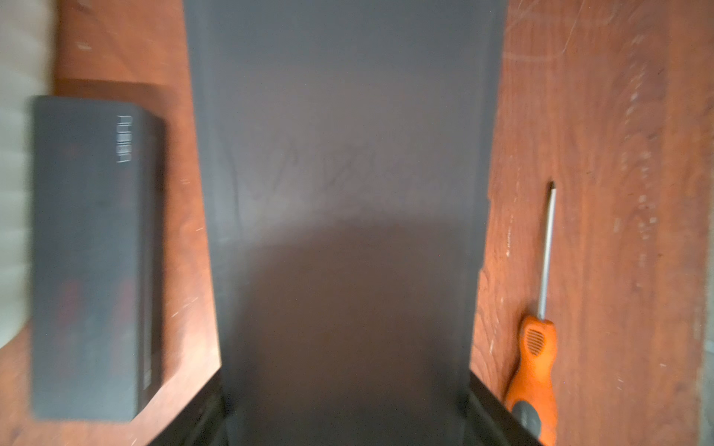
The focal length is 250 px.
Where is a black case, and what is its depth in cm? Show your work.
Position in the image: (97, 209)
Edges: (95, 419), (98, 100)
Size in the image = √((98 − 95)² + (419 − 100)²) = 319 px
Physical size ≈ 19.1 cm
Depth = focal length × physical size ÷ size in the image = 250 × 19.1 ÷ 319 = 15.0 cm
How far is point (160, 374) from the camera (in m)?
0.186
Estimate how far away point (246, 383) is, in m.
0.062
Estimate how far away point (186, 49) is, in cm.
17.4
